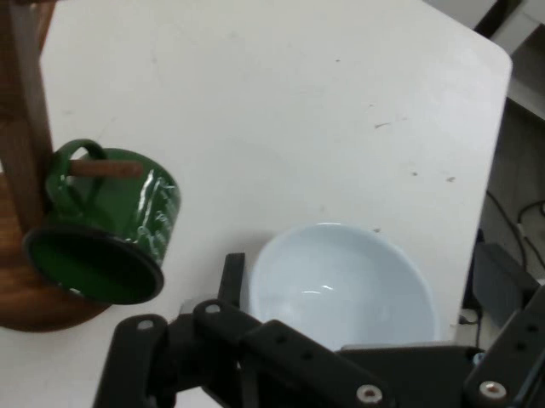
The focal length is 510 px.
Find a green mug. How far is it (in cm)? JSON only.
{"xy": [105, 237], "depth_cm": 30.9}
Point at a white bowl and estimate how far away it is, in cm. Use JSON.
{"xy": [334, 280], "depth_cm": 43.7}
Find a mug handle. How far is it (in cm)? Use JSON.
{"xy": [57, 187], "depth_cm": 30.0}
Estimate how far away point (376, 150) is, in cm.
60.3
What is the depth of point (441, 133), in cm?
65.3
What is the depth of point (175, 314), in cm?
43.6
